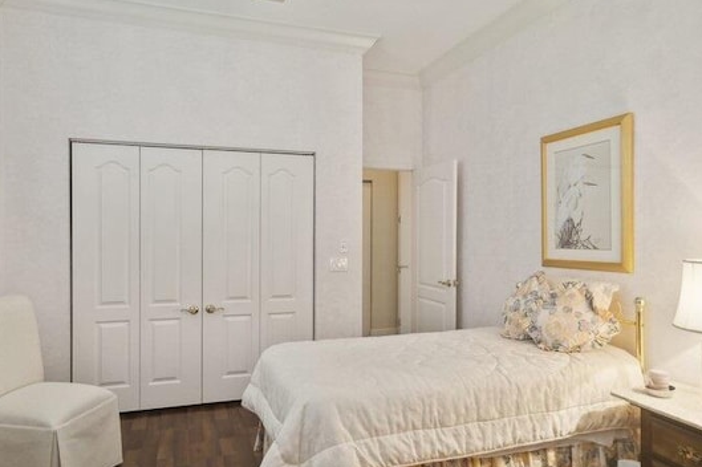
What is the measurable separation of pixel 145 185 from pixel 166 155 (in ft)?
0.91

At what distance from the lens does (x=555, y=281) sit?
3.05 meters

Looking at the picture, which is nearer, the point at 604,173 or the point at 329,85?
the point at 604,173

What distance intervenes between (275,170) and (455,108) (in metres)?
1.77

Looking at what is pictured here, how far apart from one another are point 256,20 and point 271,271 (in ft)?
6.50

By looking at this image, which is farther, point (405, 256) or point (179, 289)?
point (405, 256)

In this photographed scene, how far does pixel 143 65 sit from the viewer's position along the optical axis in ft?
11.6

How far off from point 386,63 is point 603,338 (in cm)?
309

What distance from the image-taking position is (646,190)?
269cm

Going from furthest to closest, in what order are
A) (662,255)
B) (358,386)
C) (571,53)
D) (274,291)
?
(274,291) > (571,53) > (662,255) > (358,386)

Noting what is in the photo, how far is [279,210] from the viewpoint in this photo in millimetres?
3905

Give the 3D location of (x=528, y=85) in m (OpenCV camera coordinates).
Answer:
(1.30, -1.08, 3.54)

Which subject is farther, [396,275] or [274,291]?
[396,275]

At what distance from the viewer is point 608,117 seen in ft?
9.56

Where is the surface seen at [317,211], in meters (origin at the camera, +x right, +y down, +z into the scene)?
(-0.28, -0.18, 4.00)

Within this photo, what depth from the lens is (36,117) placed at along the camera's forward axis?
328 centimetres

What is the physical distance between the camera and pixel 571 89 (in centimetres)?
318

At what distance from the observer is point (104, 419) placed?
2.57m

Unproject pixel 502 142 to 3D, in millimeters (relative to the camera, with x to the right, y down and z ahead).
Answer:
(1195, -718, 3798)

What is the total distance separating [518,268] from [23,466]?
3295 mm

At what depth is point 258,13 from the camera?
360 cm

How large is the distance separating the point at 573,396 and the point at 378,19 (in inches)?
117

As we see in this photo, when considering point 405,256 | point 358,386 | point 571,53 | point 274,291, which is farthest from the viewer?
point 405,256
